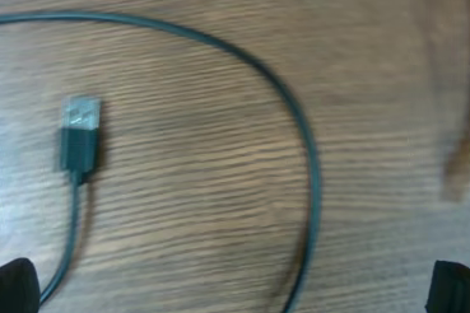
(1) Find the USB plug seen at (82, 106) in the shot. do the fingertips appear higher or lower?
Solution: Lower.
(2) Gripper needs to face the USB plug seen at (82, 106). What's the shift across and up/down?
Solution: Left: 6.5 centimeters / up: 1.0 centimeters.
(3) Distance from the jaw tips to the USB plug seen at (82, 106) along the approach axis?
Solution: 8.6 centimeters.
